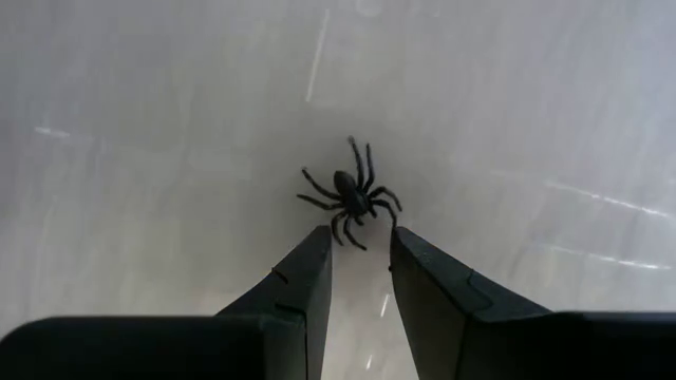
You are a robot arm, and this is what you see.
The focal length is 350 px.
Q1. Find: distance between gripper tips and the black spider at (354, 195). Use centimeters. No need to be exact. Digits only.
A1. 2

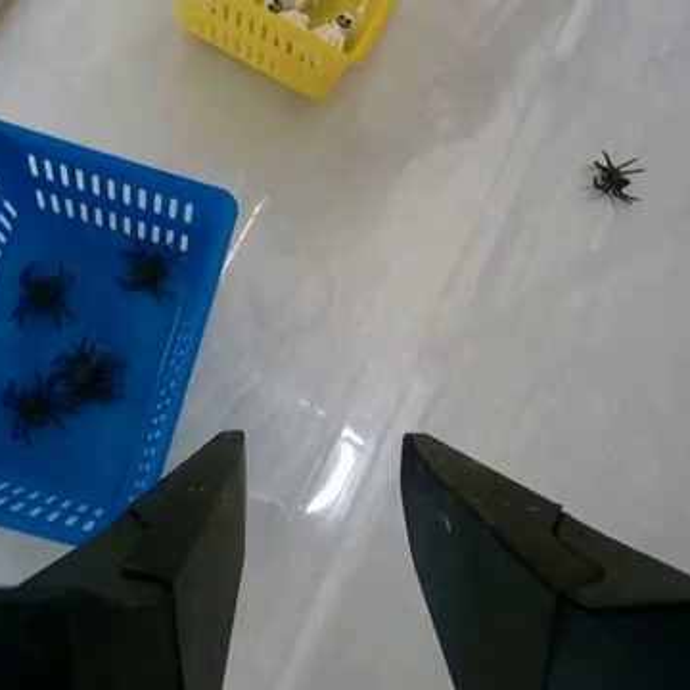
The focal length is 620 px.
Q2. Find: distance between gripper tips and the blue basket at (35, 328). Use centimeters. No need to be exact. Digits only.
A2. 22

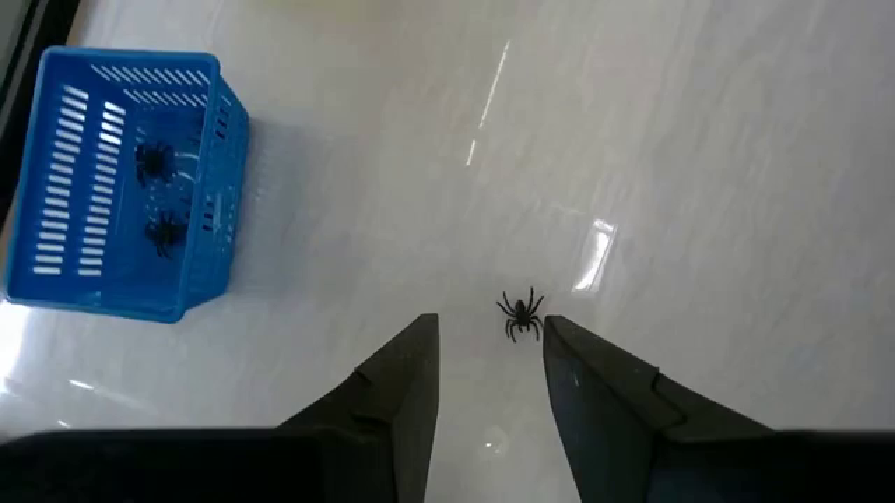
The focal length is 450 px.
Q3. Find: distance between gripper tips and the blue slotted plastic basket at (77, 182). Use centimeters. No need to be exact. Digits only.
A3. 31

